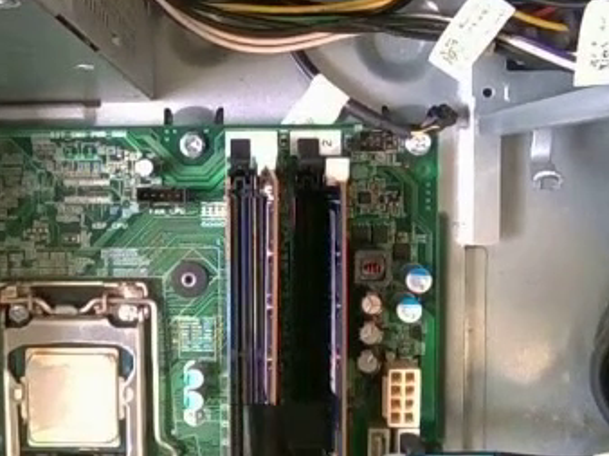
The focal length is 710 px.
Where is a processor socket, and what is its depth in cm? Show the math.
Location: (81, 343)
Endpoints: (4, 383), (148, 383)
Span in the image = 148 − 4 = 144 px
Actual span ≈ 4.7 cm
Depth = focal length × actual span / span in the image = 710 × 4.7 / 144 = 23.2 cm
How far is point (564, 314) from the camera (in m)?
0.25
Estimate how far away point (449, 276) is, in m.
0.24
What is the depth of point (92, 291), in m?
0.23
